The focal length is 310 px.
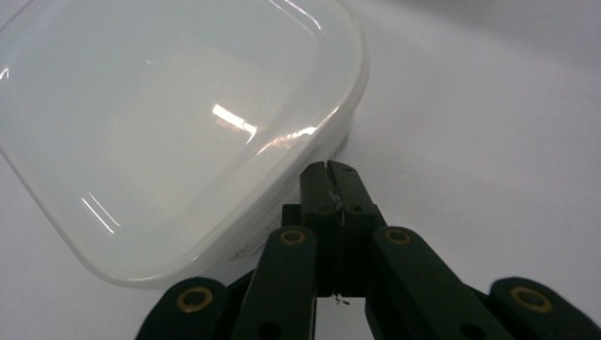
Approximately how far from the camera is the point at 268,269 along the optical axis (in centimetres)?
6.1

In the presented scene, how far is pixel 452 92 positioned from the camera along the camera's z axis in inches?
6.37

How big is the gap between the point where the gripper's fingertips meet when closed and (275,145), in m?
0.055

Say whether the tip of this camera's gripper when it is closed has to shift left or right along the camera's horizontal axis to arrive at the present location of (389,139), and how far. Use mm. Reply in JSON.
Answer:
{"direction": "right", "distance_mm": 37}

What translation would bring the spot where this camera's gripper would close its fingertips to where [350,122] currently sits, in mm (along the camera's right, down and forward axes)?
(18, -31, 51)

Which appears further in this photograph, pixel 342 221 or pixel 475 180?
pixel 475 180

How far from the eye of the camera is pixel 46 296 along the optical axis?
0.161m

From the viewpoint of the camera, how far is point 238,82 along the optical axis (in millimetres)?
174

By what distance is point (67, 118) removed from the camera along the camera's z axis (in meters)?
0.186

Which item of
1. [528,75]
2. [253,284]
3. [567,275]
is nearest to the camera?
[253,284]

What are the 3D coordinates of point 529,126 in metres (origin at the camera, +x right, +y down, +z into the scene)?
(0.115, -0.022, 0.153)

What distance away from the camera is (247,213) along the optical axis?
5.86 inches

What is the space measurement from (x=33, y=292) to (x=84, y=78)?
0.412 ft

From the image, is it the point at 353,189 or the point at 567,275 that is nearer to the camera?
the point at 353,189

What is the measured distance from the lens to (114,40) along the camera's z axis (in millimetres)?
195

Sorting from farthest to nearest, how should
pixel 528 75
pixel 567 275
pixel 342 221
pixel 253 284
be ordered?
pixel 528 75
pixel 567 275
pixel 342 221
pixel 253 284

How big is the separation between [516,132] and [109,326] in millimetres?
226

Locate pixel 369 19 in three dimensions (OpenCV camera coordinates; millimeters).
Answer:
(40, -87, 177)

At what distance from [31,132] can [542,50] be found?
0.964 ft

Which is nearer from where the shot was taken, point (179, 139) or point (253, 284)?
point (253, 284)

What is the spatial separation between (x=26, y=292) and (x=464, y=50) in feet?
0.880

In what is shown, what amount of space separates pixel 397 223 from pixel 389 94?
0.225 ft

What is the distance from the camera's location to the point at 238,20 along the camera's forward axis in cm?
18.5

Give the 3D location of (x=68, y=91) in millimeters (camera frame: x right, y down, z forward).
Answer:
(-144, -49, 190)

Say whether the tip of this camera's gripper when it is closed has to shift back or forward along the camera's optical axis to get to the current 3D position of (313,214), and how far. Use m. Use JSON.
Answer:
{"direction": "back", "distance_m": 0.033}

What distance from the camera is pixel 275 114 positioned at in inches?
6.51

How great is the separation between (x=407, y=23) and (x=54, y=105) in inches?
8.56
